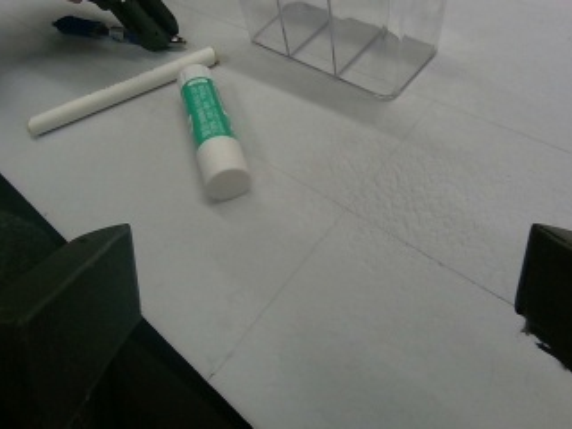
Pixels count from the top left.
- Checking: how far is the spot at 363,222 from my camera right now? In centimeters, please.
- 20.3 cm
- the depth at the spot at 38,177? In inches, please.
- 10.4 in
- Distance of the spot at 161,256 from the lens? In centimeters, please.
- 21.5 cm
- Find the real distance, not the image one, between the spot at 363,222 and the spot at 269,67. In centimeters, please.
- 14.3 cm
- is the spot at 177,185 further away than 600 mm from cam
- Nope
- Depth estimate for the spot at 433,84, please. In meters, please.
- 0.242 m
